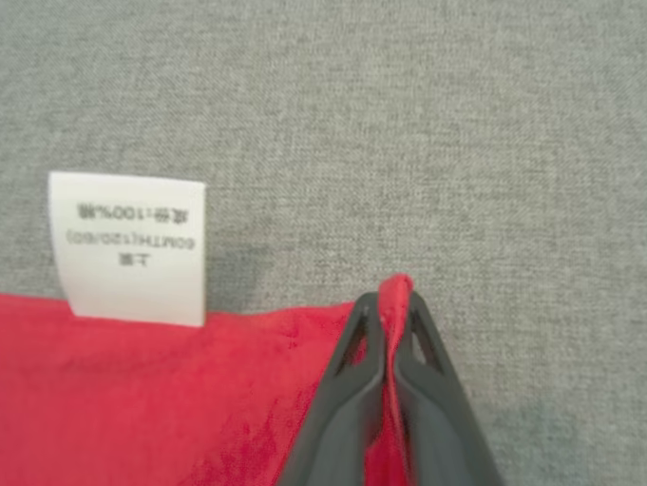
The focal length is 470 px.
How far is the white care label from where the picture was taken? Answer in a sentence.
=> In camera coordinates, the white care label has a depth of 9.3 centimeters.
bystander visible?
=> no
